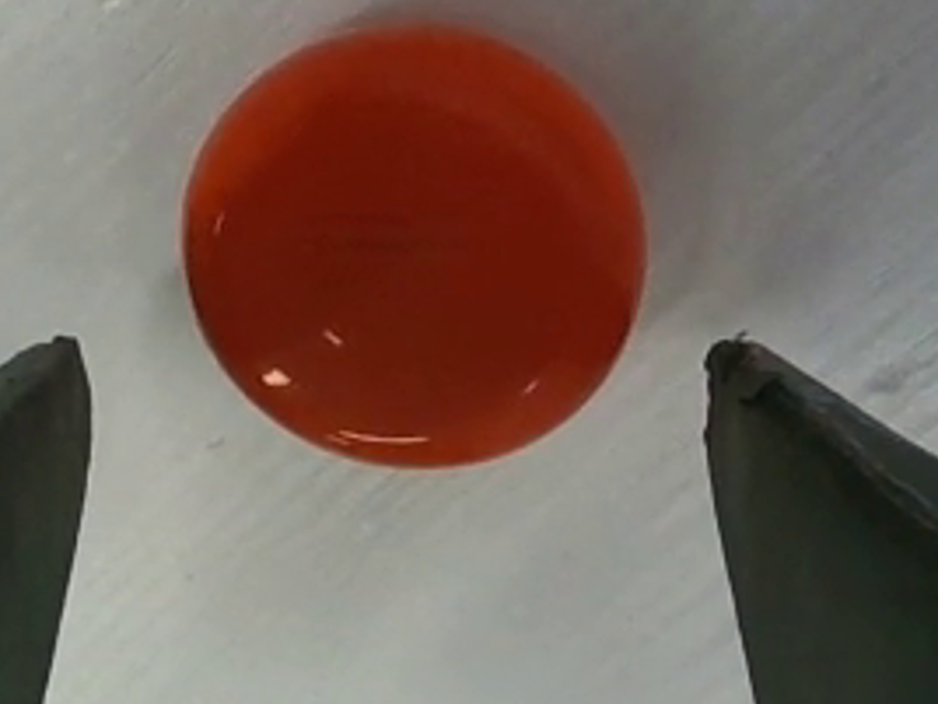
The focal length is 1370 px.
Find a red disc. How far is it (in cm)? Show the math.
Position in the image: (418, 229)
Edge pixels: (187, 245), (642, 245)
Span in pixels = 642 − 187 = 455 px
Physical span ≈ 4.7 cm
Distance = focal length × physical span ÷ span in pixels = 1370 × 4.7 ÷ 455 = 14.2 cm
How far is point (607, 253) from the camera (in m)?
0.138
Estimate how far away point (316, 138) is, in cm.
13.4
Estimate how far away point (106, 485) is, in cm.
17.6
